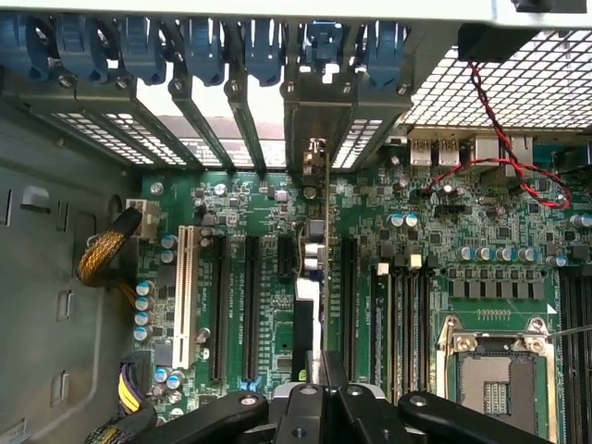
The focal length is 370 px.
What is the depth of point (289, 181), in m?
0.240
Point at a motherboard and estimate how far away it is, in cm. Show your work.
Pixel: (445, 281)
Edge pixels: (138, 278), (572, 301)
Span in the image = sqrt((572 - 138)^2 + (301 - 278)^2) = 435 px
Physical span ≈ 27.8 cm
Depth = focal length * physical span / span in the image = 370 * 27.8 / 435 = 23.6 cm
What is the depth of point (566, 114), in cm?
18.8
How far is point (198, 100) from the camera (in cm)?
13.6
